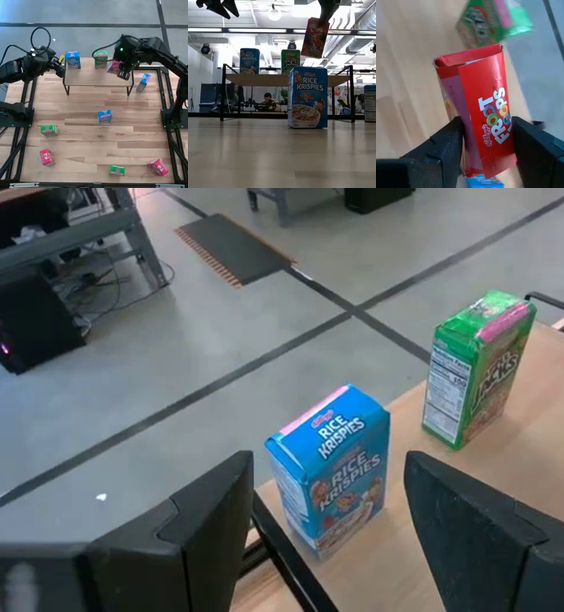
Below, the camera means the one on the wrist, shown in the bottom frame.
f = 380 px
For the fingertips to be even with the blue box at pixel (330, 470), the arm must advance 4.1 in.
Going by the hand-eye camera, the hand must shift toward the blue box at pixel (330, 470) down.
